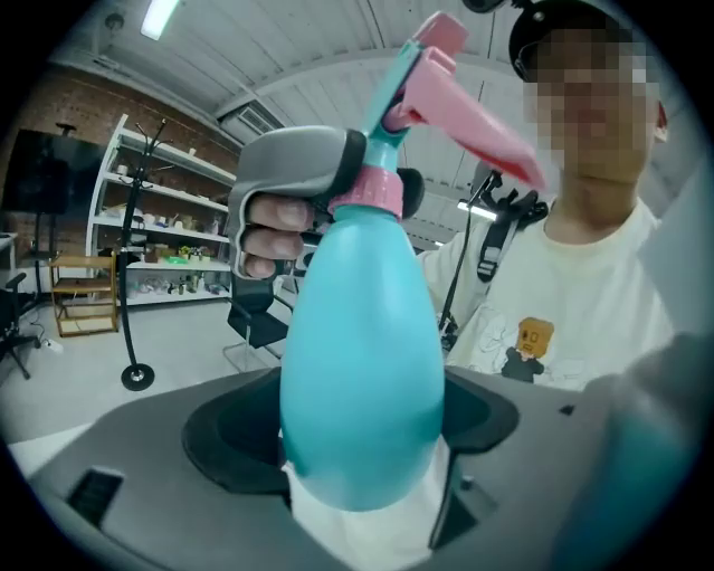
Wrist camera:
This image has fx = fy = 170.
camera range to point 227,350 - 4.8 ft.
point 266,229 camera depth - 0.4 ft.
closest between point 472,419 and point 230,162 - Point 472,419.
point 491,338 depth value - 0.6 ft.
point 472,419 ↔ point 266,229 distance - 0.5 ft.
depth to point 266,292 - 5.4 ft.
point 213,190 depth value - 6.3 ft.
